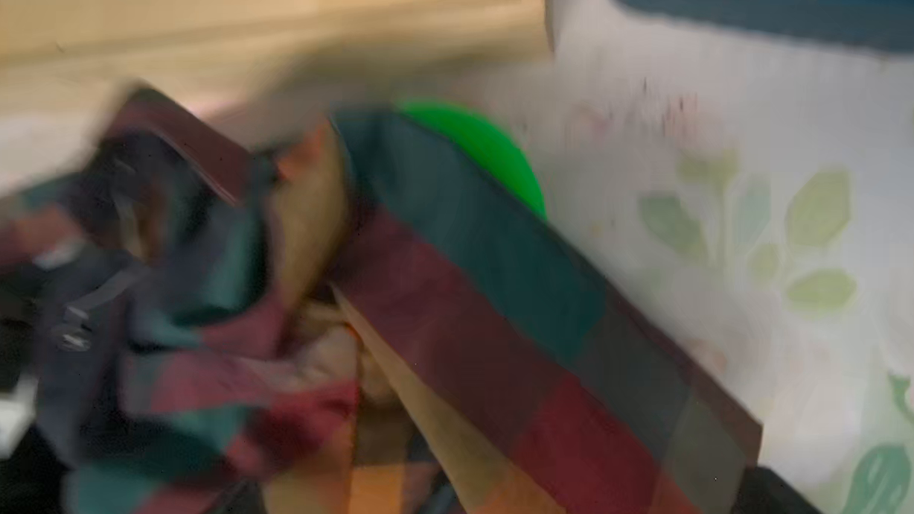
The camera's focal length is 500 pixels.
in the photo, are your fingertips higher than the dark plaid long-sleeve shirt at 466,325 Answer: No.
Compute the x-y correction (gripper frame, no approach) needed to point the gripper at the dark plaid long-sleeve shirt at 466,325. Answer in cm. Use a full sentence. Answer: Aligning the claw with the dark plaid long-sleeve shirt at 466,325 in gripper coordinates takes 1.0cm left and 3.3cm down.
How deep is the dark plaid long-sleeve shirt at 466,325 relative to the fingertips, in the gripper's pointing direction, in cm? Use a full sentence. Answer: Projected onto the approach axis, the distance from the fingertips to the dark plaid long-sleeve shirt at 466,325 comes to 8.6cm.
